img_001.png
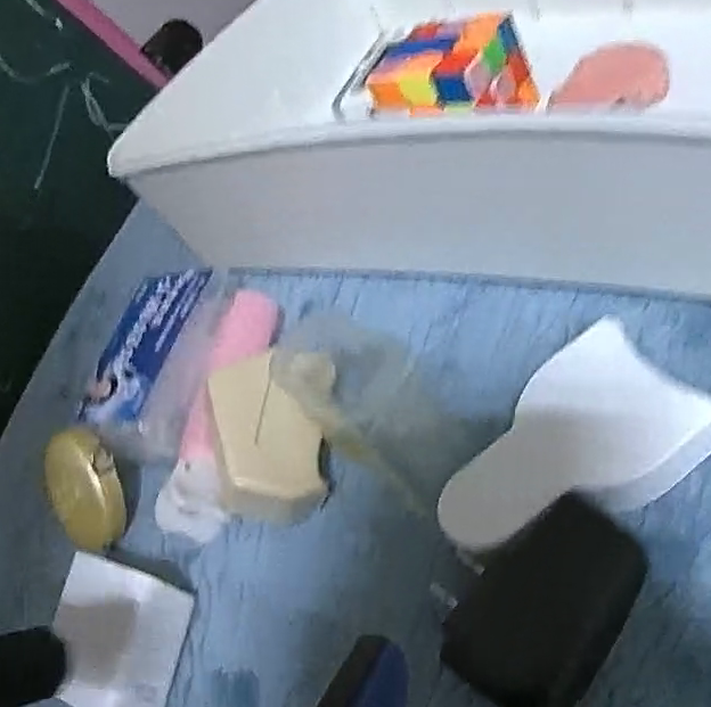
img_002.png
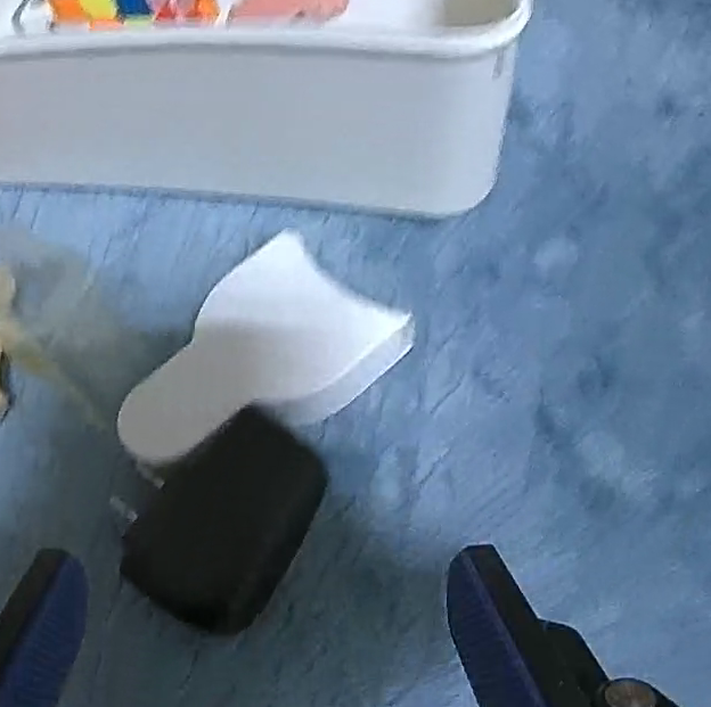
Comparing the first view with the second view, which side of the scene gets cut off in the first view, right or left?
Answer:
right
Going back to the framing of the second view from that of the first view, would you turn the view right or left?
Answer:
right
